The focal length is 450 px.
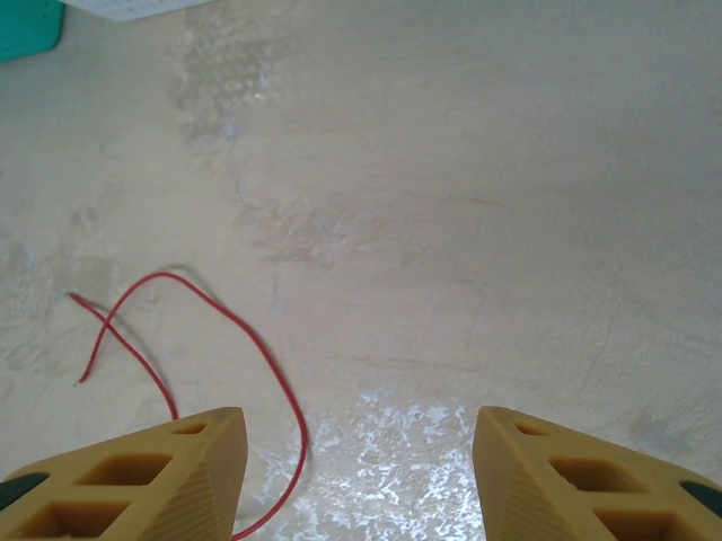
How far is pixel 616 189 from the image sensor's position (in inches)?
8.52

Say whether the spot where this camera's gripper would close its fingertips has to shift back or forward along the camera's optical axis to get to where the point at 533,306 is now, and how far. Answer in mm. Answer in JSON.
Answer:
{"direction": "forward", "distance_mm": 130}

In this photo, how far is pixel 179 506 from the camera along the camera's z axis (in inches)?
2.50

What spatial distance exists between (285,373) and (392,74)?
7.62 inches

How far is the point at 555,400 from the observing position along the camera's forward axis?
21.5cm

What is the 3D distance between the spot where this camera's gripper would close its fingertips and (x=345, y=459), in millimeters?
174

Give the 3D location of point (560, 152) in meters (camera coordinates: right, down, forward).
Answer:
(0.104, -0.059, 0.228)

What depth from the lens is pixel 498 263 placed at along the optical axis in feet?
0.765

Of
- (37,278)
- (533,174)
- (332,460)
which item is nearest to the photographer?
(533,174)

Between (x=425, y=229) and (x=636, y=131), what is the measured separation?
0.373ft

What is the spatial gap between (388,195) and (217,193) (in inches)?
4.97

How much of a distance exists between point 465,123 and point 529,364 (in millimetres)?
135

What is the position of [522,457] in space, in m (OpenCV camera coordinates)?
(0.026, 0.030, 0.070)

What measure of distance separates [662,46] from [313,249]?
8.30 inches

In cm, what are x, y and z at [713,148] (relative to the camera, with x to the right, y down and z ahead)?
(16.4, -5.5, 20.3)

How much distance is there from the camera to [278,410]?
10.66 inches

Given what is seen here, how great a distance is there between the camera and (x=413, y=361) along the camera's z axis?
0.243 meters

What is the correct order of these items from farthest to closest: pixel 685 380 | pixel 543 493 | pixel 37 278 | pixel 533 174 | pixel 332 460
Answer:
pixel 37 278
pixel 332 460
pixel 533 174
pixel 685 380
pixel 543 493

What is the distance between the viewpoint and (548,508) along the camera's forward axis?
0.060 metres

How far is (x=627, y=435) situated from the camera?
0.664ft

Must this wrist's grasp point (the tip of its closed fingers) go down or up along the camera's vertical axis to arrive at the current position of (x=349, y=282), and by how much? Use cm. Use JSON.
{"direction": "up", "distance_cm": 2.5}

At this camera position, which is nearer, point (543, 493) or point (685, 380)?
point (543, 493)

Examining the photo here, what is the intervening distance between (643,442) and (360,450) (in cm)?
13.9

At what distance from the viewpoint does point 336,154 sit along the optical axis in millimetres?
277

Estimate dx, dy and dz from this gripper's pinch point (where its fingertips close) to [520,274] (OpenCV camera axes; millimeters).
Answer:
(83, -30, 134)

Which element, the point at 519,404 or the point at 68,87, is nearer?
the point at 519,404

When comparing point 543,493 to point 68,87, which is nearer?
point 543,493
